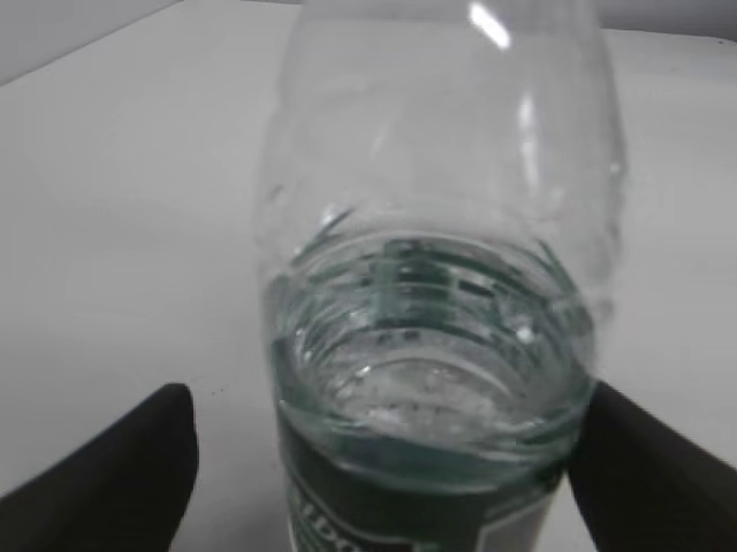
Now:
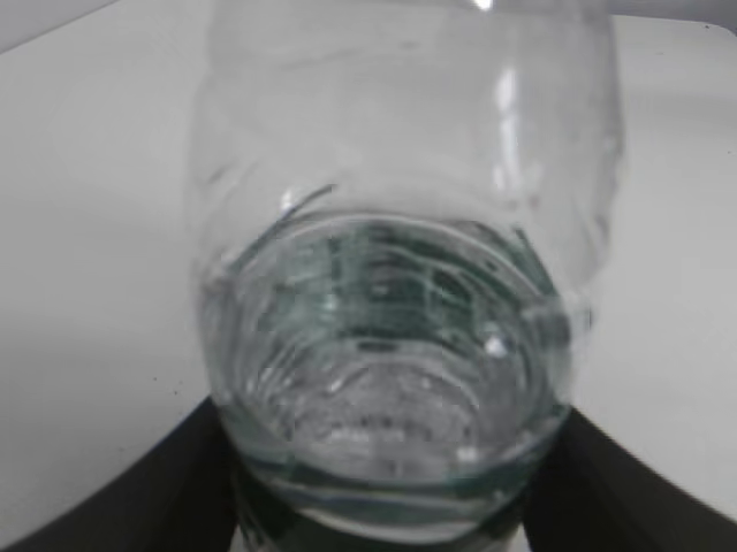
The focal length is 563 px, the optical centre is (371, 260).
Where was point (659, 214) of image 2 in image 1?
[673, 231]
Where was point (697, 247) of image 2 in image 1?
[709, 263]
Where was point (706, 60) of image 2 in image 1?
[720, 81]
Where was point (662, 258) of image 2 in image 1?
[676, 273]
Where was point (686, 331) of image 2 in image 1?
[699, 343]
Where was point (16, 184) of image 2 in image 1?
[66, 197]
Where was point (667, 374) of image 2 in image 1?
[679, 382]
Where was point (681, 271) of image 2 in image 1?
[694, 286]
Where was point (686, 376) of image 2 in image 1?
[698, 385]
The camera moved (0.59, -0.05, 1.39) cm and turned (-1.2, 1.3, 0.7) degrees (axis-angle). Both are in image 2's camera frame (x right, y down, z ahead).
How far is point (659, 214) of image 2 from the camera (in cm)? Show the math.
Match in image 1: (673, 231)
Lens distortion: small
Without the rotation = (673, 231) rotated by (1.2, -1.3, -0.7) degrees = (657, 216)
Shift in x = 657 - 659 = -2 px, too small to triangulate
Estimated depth ≈ 25.8 cm
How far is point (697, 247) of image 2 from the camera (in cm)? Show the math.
Match in image 1: (709, 263)
Lens distortion: small
Without the rotation = (709, 263) rotated by (1.2, -1.3, -0.7) degrees = (692, 247)
Shift in x = 692 - 697 = -5 px, too small to triangulate
Estimated depth ≈ 24.3 cm
